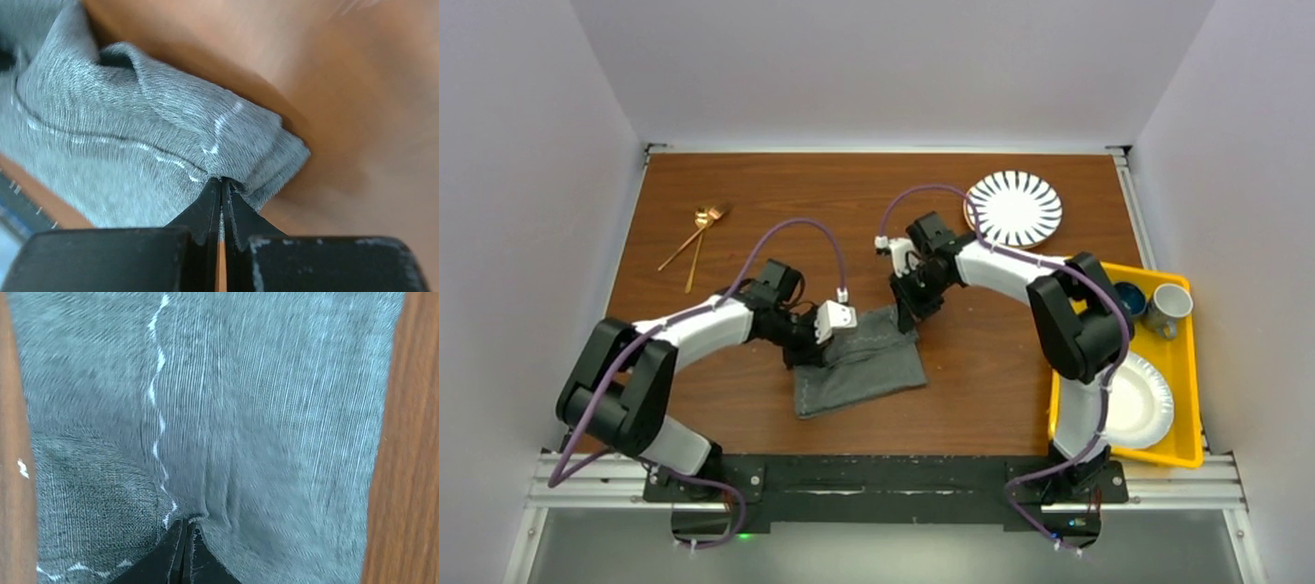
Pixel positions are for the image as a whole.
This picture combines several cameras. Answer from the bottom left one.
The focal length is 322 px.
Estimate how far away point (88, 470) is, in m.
0.142
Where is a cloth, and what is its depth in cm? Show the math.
Location: (266, 425)
Endpoints: (31, 437), (379, 437)
Size in pixels = 379 - 31 = 348 px
Actual size ≈ 16.7 cm
Depth = focal length · actual size / size in pixels = 322 · 16.7 / 348 = 15.5 cm
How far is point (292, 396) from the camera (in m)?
0.150
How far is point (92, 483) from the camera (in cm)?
14.2
